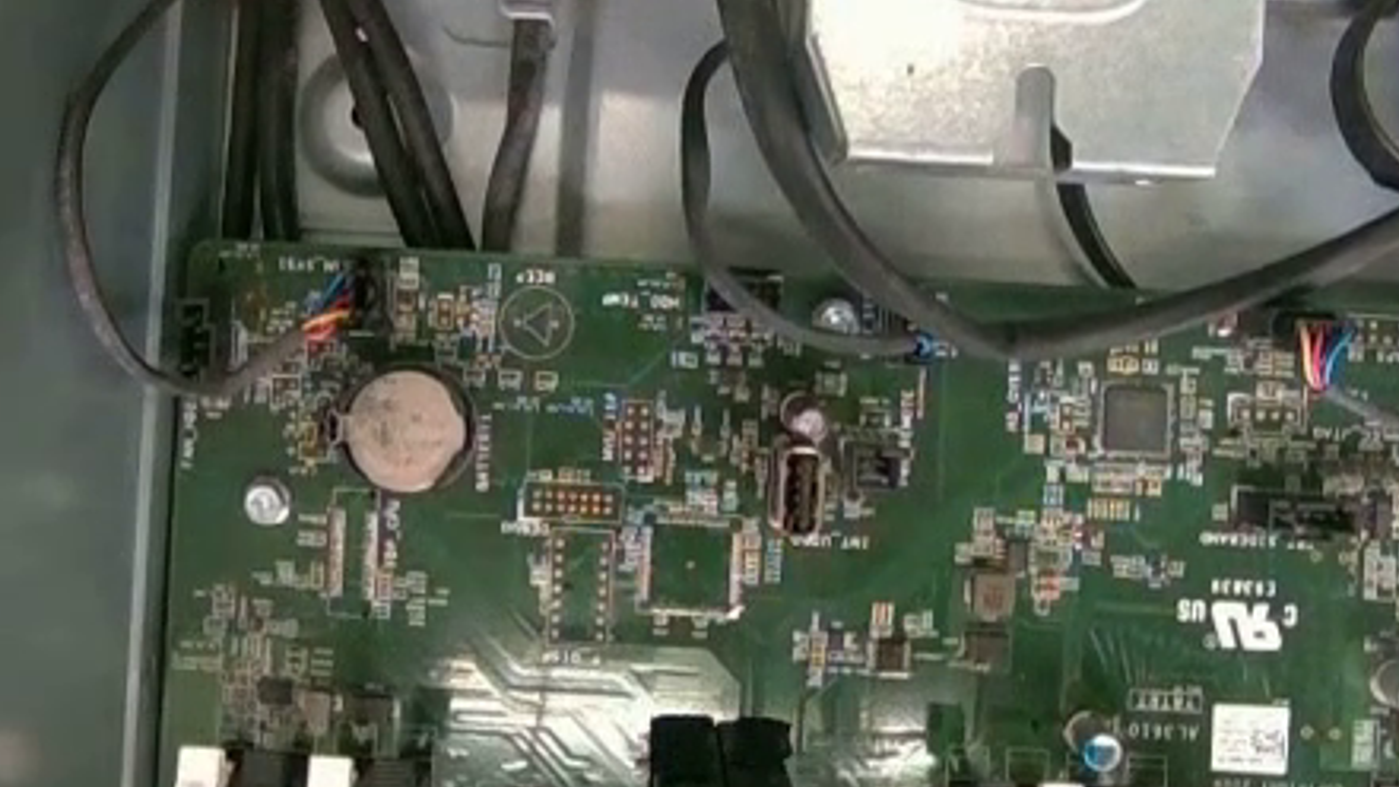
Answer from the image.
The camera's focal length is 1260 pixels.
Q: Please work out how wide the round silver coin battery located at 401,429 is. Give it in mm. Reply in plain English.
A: The width of the round silver coin battery located at 401,429 is 22 millimetres.
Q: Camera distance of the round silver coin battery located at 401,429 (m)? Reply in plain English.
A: Measured from the camera, the round silver coin battery located at 401,429 is 0.207 metres away.
